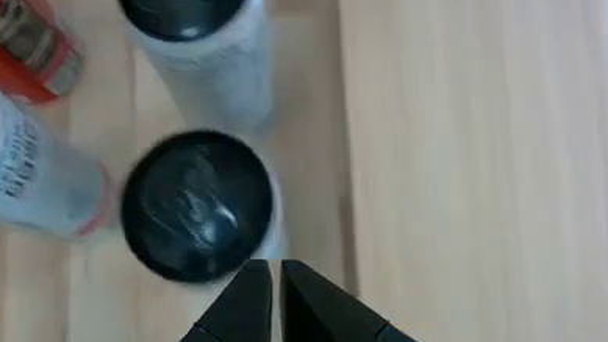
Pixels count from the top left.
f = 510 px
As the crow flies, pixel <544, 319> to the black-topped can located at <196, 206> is 19.7 cm.
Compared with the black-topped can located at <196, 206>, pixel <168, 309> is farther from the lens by 13.9 cm.
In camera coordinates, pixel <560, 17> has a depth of 30.9 cm.
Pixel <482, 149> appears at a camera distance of 29.1 cm.
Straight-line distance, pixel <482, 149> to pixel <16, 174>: 23.3 cm.
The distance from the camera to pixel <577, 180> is 28.8 cm.
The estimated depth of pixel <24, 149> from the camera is 19.4 cm.
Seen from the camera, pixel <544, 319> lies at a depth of 27.1 cm.
